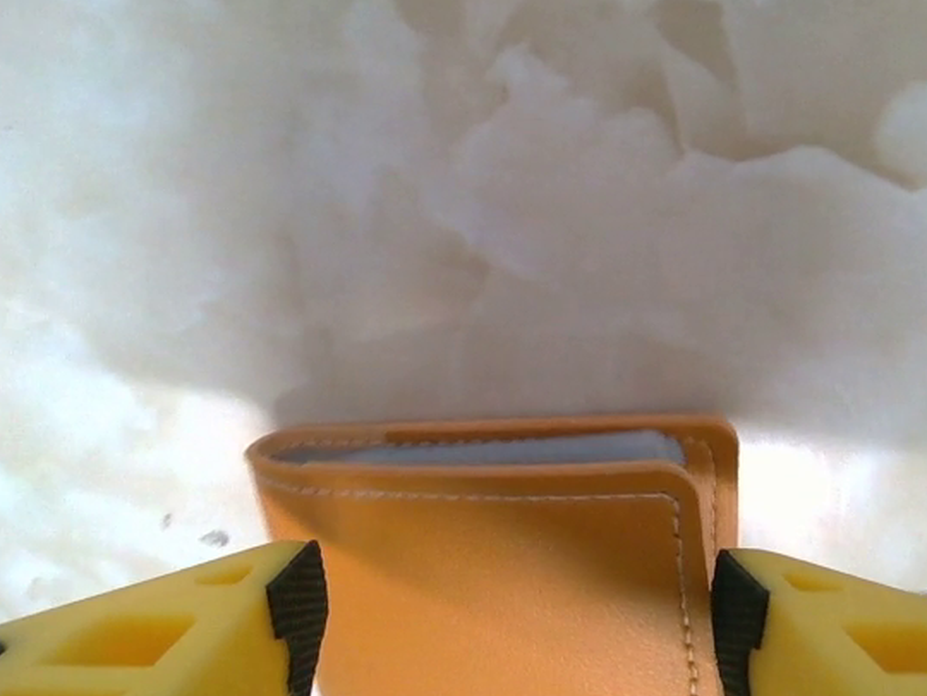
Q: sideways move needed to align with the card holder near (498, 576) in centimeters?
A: Left by 0.3 centimeters.
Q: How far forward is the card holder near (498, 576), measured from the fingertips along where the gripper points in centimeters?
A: 0.9 centimeters.
